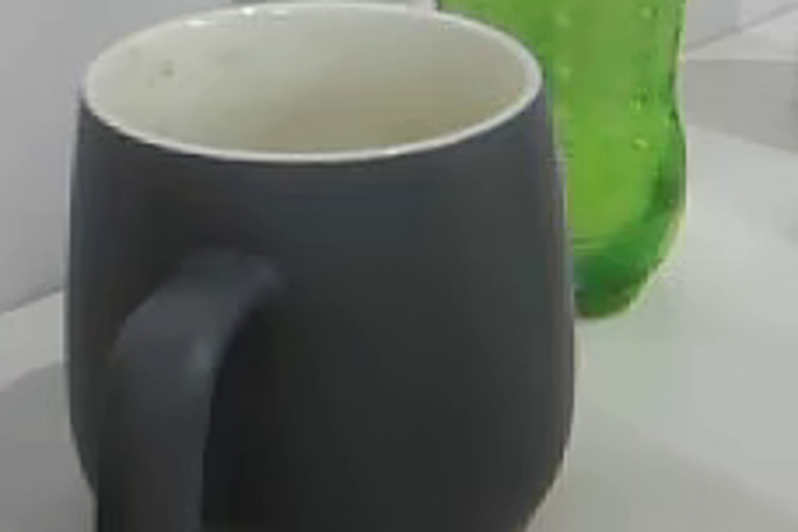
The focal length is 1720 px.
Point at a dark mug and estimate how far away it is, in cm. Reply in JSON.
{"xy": [320, 302], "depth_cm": 26.3}
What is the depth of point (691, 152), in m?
0.49
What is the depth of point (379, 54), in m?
0.33
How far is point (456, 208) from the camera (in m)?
0.27
